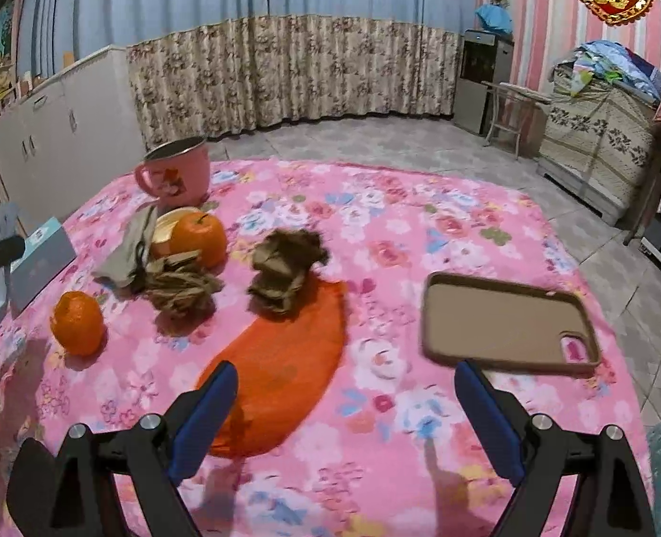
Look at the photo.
distance from camera to point column 338, row 413, in metres? No need to be exact. Tell me briefly.
=> Roughly 0.14m.
Which is at a greater distance from the camera, point column 274, row 51 or point column 153, row 325? Tell me briefly.
=> Point column 274, row 51 sits farther back.
What's the depth of point column 397, row 406 in this frame, in metres? No need to be exact. Tell me briefly.
=> About 0.14m.
Hey, which is nearer the camera, point column 129, row 149 or point column 519, row 424? Tell me briefly.
=> Point column 519, row 424 is closest.
What depth would a depth sensor at the camera report for point column 521, row 79, in metres? No need to be exact. Tell me briefly.
=> It's roughly 1.78m from the lens.
